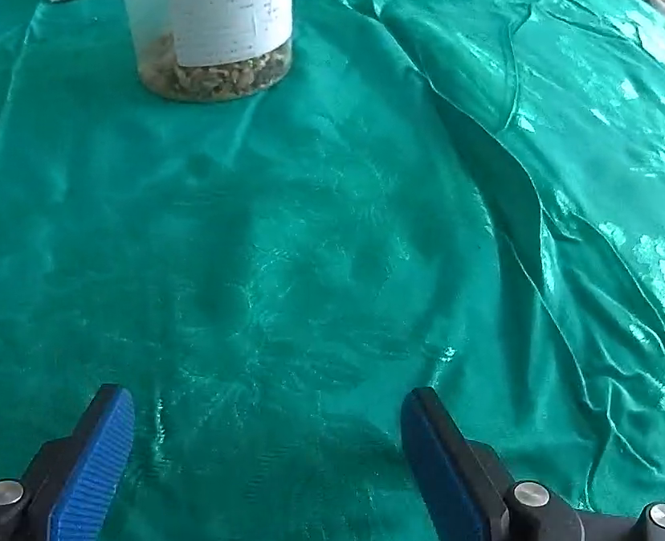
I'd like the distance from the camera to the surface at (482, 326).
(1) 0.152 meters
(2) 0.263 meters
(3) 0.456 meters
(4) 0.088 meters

(1)

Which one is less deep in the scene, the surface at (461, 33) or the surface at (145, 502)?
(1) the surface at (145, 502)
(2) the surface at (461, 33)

(1)

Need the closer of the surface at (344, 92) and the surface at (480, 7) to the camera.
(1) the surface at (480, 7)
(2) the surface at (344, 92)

(2)

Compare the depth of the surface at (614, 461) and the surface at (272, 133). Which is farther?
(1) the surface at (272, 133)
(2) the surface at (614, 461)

(1)

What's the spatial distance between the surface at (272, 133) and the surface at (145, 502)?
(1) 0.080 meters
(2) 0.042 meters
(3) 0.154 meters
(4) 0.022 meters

(3)

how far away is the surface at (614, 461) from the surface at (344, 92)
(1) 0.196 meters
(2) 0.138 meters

(1)

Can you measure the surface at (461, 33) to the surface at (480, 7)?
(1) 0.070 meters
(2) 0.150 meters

(1)

